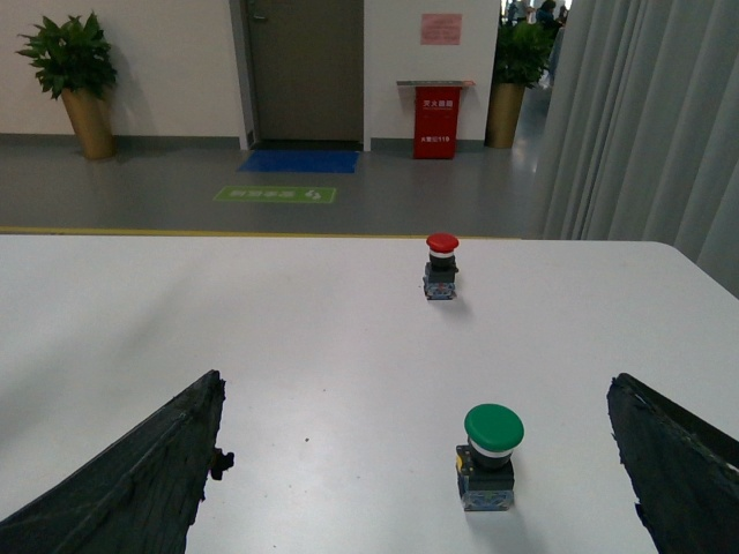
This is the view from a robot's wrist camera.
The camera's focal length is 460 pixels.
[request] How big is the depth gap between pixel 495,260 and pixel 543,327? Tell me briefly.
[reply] Around 5 in deeper.
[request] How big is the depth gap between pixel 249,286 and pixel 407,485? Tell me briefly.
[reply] Around 10 in deeper.
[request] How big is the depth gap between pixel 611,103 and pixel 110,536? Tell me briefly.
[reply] Around 47 in deeper.
